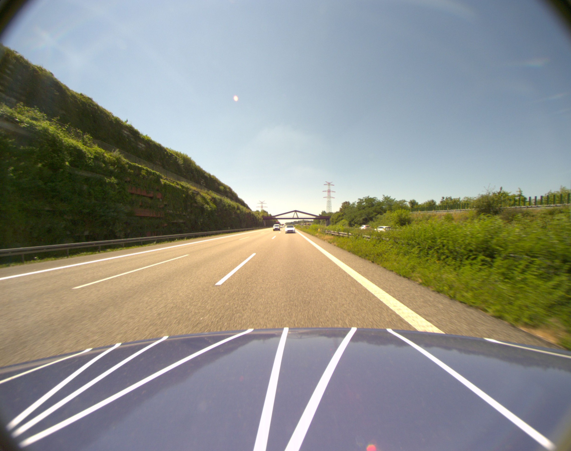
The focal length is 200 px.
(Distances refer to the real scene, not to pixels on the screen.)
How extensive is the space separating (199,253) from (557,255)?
13654 mm

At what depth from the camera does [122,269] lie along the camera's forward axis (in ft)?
27.2

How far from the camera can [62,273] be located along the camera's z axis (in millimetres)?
8025

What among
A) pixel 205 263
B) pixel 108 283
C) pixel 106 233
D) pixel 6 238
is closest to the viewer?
pixel 108 283

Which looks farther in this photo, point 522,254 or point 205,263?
point 205,263

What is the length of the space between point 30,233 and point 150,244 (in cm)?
762

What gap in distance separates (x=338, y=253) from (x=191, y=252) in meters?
9.47

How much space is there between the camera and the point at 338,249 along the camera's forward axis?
40.4 feet

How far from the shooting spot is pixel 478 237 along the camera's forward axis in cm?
451

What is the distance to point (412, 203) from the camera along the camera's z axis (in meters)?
72.4

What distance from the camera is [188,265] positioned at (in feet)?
28.8

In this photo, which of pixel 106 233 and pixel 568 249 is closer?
pixel 568 249

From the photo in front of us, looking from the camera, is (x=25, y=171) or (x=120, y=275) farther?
(x=25, y=171)

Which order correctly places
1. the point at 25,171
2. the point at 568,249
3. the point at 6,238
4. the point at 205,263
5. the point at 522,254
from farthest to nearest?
the point at 25,171 → the point at 6,238 → the point at 205,263 → the point at 522,254 → the point at 568,249

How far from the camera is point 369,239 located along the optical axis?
37.6 feet

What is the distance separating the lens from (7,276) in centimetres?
774

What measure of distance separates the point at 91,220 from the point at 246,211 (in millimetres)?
60091

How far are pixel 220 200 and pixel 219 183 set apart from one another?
22.0 metres

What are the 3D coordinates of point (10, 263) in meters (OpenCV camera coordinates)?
(-15.06, 1.95, 10.94)

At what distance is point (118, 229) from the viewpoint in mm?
18286

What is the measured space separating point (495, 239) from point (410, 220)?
47503 mm

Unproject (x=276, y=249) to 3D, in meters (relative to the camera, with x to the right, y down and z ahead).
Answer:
(-0.68, 1.47, 13.56)

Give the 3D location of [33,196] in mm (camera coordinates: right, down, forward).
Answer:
(-17090, -2101, 13533)
